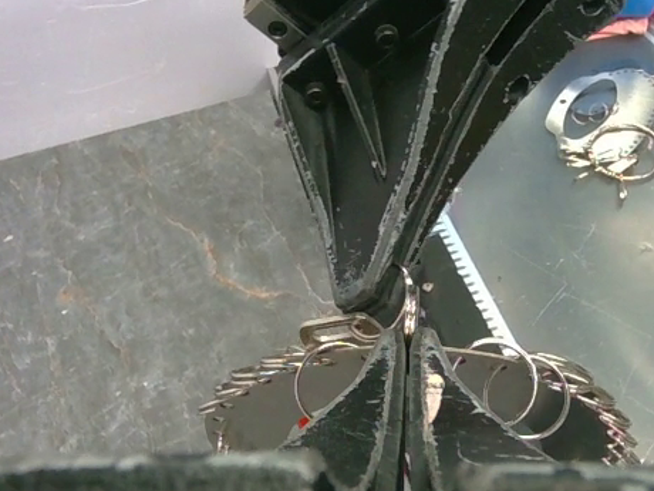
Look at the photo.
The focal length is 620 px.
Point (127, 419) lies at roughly 555 millimetres from the camera.
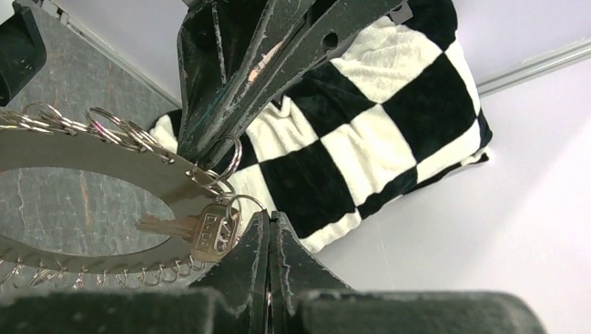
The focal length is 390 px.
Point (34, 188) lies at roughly 434 millimetres from the camera.
